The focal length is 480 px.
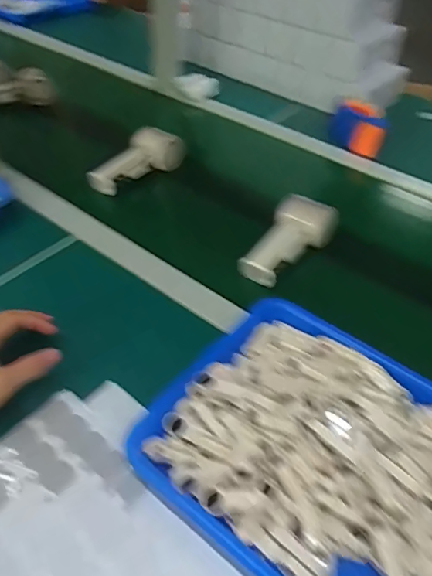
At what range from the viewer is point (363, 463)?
16.31 inches

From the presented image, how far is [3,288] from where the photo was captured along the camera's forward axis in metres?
0.579

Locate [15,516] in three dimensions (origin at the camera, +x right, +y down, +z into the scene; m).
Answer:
(-0.164, 0.188, 0.389)

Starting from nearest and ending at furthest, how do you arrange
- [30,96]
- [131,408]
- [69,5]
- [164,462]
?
[164,462]
[131,408]
[30,96]
[69,5]

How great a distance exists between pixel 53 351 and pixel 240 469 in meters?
0.211

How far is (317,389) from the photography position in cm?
46.2

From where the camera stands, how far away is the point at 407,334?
2.244ft

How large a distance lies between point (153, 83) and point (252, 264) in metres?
0.649

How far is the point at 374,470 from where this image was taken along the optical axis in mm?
414

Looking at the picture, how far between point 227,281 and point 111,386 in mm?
319

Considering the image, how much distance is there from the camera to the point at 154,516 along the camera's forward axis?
393mm

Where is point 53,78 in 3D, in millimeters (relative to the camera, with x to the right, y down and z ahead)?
(-306, -394, 883)

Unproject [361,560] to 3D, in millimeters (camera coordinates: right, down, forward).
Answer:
(112, 209, 377)

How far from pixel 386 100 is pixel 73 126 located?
64.1 centimetres

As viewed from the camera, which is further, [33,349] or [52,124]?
[52,124]

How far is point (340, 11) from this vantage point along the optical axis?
913 millimetres

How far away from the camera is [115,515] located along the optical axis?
1.289 ft

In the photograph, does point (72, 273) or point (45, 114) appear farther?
point (45, 114)

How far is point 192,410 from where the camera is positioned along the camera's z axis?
452 millimetres

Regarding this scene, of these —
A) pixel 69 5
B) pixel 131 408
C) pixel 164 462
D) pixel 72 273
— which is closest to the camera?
pixel 164 462

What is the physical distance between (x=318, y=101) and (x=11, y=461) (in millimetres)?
1017

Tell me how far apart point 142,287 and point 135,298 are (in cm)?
1.6

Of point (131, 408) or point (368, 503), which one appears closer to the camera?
point (368, 503)
